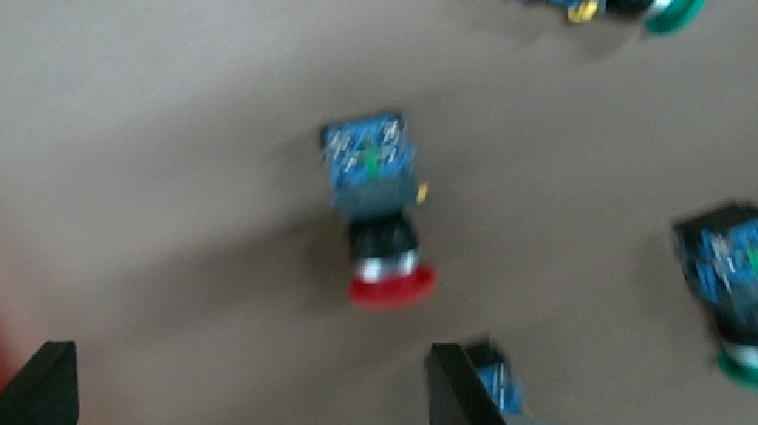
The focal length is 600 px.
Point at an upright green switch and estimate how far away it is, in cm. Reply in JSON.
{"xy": [740, 295], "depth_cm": 25.8}
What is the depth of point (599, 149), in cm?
27.7
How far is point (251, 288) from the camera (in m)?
0.272
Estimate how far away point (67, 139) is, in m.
0.259
